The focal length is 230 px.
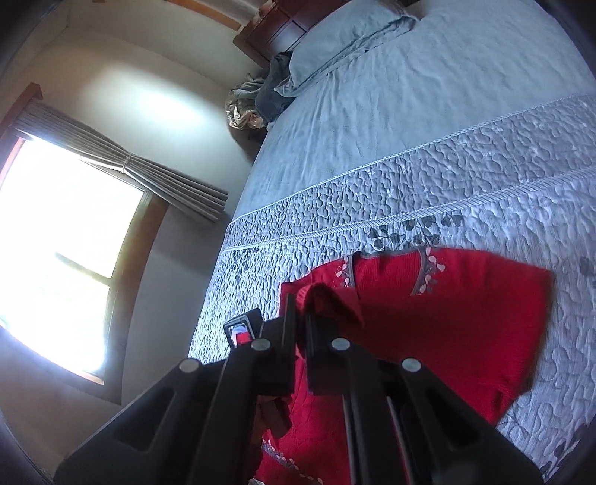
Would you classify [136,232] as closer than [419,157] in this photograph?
No

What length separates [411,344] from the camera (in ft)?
0.90

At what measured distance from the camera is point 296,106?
3.264 feet

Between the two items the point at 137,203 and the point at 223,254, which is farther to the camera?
the point at 137,203

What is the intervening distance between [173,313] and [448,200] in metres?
1.53

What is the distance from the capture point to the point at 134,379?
1.02 meters

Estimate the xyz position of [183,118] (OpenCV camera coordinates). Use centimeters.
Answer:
(-88.0, -96.7, 139.3)

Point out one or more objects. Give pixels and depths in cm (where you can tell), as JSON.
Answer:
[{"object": "sweater", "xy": [466, 317], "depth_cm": 22.3}, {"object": "window", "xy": [63, 246]}, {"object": "bunched red cuff", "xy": [330, 302]}, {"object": "pillow", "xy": [346, 41]}]

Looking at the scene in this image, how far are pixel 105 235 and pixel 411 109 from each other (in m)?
1.76

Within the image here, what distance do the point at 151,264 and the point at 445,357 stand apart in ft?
5.00

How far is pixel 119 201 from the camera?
121.9 centimetres

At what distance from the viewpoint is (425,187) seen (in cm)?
35.4

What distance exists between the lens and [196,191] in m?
1.30

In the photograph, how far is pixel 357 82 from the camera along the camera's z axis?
0.65 metres

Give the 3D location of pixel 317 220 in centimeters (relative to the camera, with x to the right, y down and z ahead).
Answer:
(4.5, -6.3, 56.9)

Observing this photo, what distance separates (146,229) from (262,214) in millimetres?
963

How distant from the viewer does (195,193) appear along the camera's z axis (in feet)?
4.25

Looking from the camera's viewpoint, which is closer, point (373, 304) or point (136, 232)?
point (373, 304)
